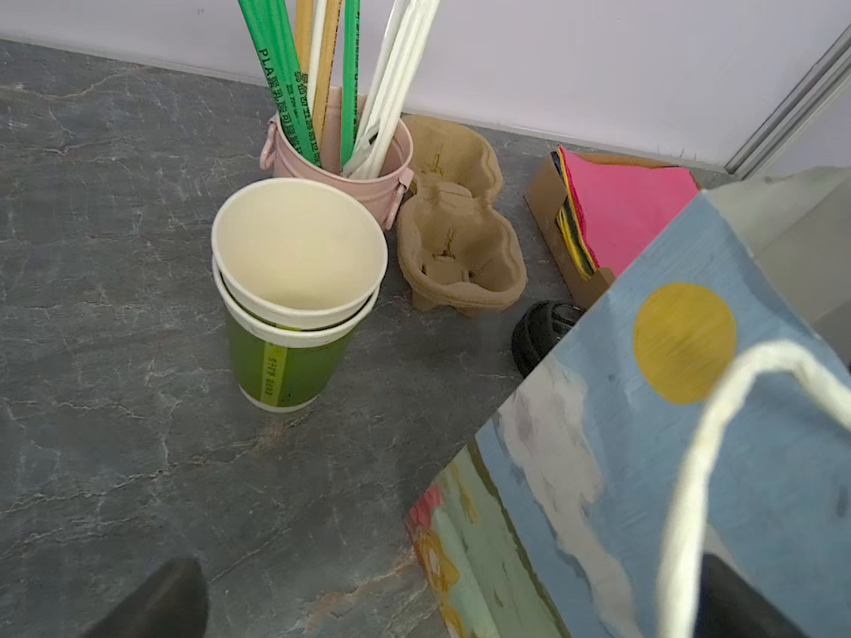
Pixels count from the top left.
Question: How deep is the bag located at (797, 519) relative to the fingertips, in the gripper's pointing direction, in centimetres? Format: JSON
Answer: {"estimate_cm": 1.9}

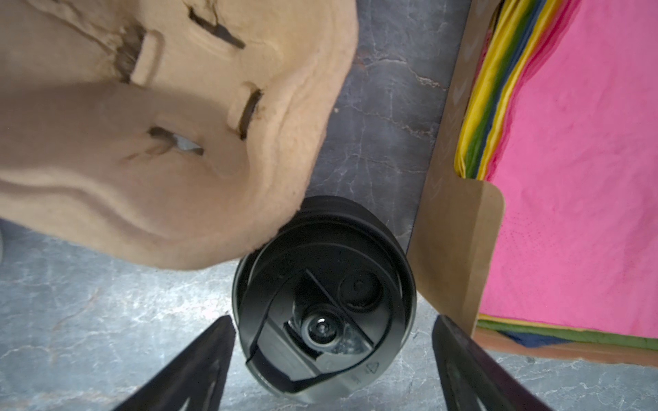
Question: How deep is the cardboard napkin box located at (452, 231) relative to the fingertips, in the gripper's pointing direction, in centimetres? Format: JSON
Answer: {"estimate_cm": 2.9}

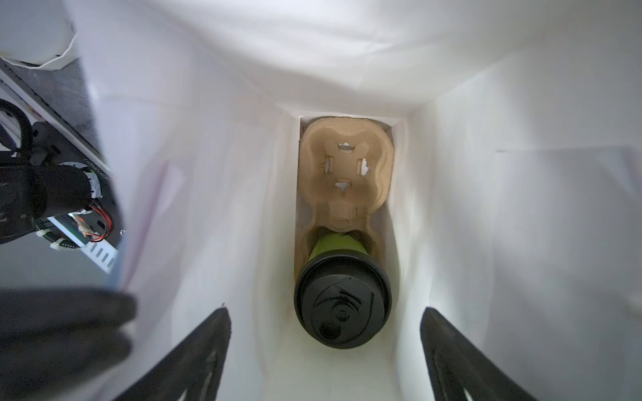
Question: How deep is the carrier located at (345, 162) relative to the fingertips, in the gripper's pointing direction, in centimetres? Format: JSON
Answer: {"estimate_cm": 20.0}

